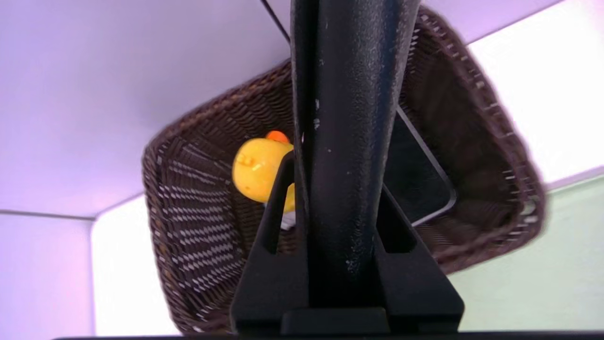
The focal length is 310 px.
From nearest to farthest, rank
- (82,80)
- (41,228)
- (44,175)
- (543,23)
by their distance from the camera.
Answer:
(82,80) → (543,23) → (44,175) → (41,228)

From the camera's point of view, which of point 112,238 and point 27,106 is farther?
point 112,238

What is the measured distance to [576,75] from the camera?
0.922ft

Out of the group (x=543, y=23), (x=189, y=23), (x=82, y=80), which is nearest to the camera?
(x=189, y=23)

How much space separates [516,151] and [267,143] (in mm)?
167

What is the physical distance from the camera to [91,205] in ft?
1.472

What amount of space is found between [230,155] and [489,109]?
252mm

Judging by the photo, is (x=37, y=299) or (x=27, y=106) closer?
(x=27, y=106)

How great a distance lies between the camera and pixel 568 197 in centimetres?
25.9

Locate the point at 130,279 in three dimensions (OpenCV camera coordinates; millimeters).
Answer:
(-240, 150, 421)

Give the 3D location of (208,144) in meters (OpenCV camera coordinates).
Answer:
(-0.098, -0.029, 0.321)

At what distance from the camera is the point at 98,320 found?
0.425 metres

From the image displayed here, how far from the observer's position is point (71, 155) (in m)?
0.322

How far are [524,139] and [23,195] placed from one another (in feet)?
1.859

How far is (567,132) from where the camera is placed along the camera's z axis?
0.894 feet

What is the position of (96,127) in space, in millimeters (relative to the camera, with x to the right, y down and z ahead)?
(-197, -43, 289)

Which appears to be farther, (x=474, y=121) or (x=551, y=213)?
(x=551, y=213)

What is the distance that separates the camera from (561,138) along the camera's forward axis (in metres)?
0.273

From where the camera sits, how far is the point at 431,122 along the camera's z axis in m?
0.288

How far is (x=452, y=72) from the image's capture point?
0.223 m

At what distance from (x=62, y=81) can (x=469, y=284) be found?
0.375 meters

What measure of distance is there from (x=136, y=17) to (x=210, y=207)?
199 millimetres

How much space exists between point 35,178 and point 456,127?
0.447m
